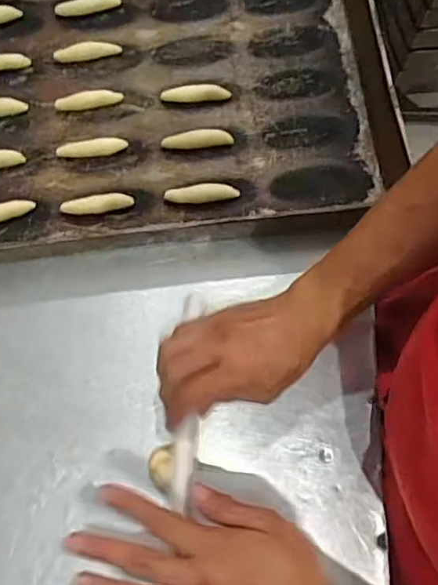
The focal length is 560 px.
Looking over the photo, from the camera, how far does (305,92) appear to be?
632 millimetres

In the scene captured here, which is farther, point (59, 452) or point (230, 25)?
point (230, 25)

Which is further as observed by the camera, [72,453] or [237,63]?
[237,63]

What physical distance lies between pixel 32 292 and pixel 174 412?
0.20 metres

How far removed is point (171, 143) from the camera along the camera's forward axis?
0.60m

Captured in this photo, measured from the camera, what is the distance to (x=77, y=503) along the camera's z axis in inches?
20.49

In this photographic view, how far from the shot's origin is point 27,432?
539mm

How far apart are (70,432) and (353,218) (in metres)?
0.34

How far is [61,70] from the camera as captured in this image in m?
0.63

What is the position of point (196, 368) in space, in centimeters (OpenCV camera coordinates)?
(-2.0, 6.2, 47.3)

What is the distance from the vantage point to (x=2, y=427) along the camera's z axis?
1.764 feet

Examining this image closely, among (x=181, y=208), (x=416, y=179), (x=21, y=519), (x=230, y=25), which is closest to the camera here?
(x=416, y=179)

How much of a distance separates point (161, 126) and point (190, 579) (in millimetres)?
439

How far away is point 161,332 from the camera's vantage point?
0.56m

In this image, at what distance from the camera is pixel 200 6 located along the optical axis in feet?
2.13

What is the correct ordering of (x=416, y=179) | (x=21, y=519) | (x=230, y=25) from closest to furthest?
(x=416, y=179)
(x=21, y=519)
(x=230, y=25)

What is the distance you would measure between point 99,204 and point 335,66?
0.32m

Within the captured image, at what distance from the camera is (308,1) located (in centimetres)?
66.3

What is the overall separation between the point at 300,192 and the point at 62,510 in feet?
1.28

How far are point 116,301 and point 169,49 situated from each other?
0.30m

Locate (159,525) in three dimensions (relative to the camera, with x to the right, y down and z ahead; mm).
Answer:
(-46, 176, 442)

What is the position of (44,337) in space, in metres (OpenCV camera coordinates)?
(-0.174, 0.043, 0.556)

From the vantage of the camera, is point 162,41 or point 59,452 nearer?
point 59,452
